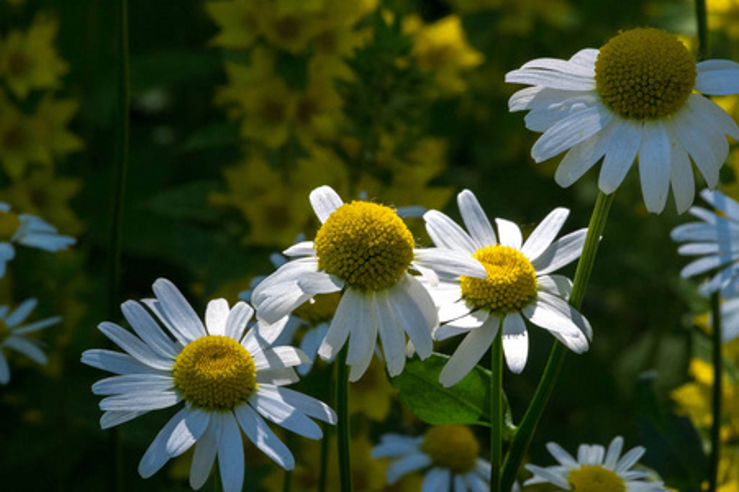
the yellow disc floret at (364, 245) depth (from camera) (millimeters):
266
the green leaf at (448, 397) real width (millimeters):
13
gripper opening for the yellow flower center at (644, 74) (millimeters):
19
